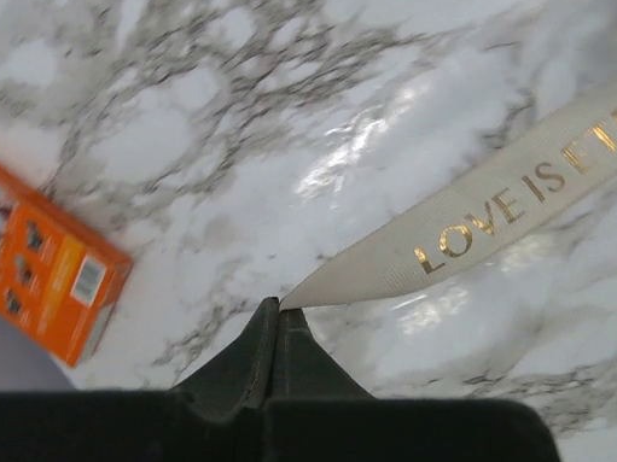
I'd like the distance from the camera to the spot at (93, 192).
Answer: I'd estimate 13.2 in.
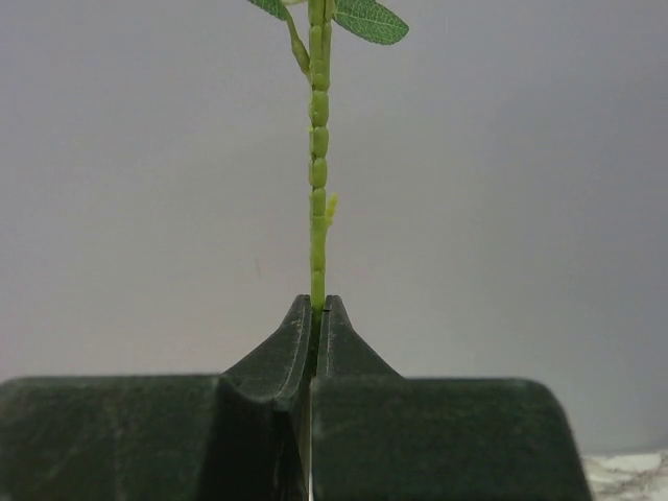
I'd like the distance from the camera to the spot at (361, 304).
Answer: I'd estimate 18.4 in.
